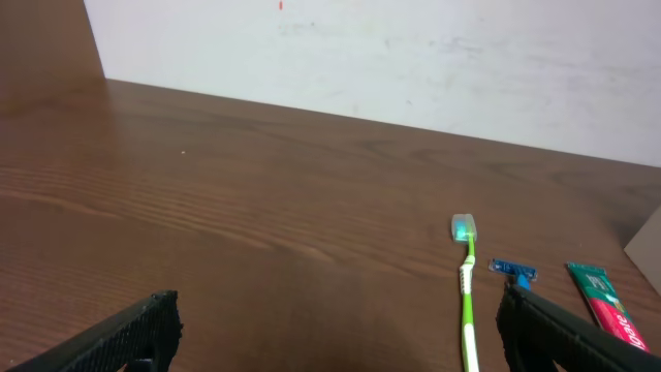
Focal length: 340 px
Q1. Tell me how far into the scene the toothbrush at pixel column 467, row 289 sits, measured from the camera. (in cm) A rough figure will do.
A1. 29 centimetres

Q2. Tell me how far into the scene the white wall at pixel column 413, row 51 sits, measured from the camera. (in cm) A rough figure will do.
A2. 54 centimetres

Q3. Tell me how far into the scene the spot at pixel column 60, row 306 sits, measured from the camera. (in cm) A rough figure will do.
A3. 26 centimetres

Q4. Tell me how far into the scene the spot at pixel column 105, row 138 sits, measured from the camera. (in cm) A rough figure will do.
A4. 47 centimetres

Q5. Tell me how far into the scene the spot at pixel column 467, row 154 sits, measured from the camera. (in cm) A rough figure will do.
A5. 54 centimetres

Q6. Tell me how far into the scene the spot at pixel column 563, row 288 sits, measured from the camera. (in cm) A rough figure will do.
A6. 32 centimetres

